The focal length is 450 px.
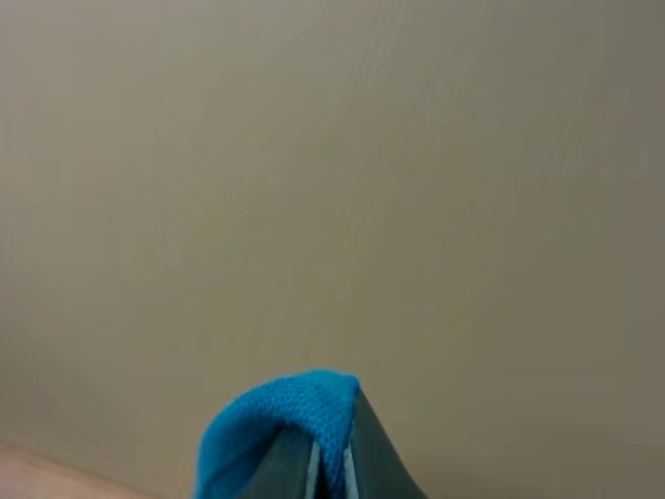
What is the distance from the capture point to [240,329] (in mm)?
409

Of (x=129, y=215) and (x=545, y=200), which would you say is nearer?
(x=545, y=200)

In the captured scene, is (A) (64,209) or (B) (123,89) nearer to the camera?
(B) (123,89)

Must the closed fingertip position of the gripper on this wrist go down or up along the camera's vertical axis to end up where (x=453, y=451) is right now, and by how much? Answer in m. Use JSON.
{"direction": "down", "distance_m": 0.152}

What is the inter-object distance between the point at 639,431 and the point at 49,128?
55.4cm

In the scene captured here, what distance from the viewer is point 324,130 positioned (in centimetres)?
32.9

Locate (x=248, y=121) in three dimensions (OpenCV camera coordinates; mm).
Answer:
(-63, -96, 339)

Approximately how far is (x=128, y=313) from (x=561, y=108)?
15.80 inches

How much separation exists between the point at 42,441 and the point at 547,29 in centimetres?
64.0

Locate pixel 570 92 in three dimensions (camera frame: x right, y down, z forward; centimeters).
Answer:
(15.4, -10.2, 28.7)

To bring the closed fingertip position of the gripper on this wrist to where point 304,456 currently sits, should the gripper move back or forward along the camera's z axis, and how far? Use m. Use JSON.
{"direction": "back", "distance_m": 0.030}

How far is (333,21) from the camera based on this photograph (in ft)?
0.993

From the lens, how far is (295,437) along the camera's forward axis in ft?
0.233

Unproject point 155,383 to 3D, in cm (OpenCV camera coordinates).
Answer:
(-17.8, 13.5, 45.2)

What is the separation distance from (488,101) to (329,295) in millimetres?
192

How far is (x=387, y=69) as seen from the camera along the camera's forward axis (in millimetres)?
306

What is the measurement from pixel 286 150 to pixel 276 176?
22 millimetres

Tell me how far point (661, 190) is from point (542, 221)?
3.02 inches

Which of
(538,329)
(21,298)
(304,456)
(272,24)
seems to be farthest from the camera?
(21,298)

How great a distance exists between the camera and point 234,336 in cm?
41.2

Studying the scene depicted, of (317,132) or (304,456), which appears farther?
(317,132)

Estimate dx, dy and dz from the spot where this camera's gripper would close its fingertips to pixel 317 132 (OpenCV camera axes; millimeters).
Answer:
(-11, -120, 236)

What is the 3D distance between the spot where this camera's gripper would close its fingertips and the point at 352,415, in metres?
0.018

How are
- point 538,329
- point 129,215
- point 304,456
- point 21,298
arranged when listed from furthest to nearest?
point 21,298 > point 129,215 > point 538,329 > point 304,456

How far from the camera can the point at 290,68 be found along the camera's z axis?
31.9 cm

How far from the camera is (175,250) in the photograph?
39.2 cm

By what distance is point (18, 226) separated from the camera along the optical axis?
0.418m
